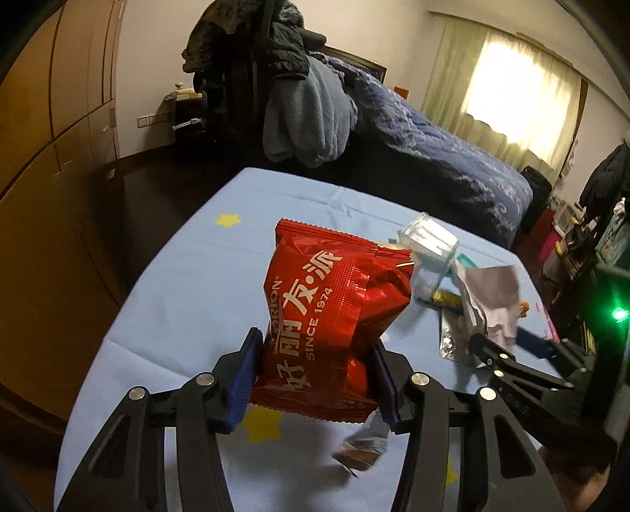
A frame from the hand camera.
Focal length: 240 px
**Has the blue tablecloth seen at (189, 299) got more than 14 in of space between it and the camera?**
No.

**Report the depth value at the spot at (131, 212). In inches, please.**
41.1 in.

**Tell me the distance between the camera and the red snack wrapper seen at (335, 314). In inches, please.**
3.3 in.

